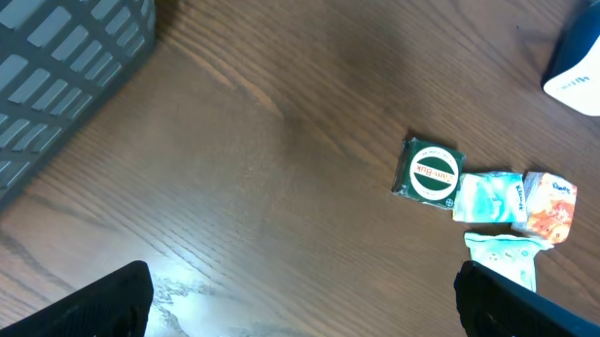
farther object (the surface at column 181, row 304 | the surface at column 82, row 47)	The surface at column 181, row 304
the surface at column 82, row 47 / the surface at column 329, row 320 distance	32.2 centimeters
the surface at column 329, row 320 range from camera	32.8 centimeters
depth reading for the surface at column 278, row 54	34.3 centimeters
